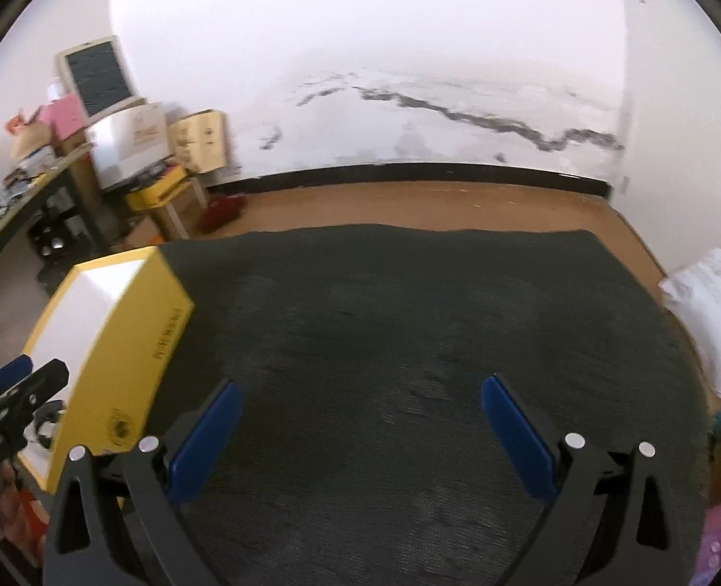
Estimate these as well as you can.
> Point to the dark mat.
column 410, row 319
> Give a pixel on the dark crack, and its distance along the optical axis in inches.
column 483, row 121, 48.0 in
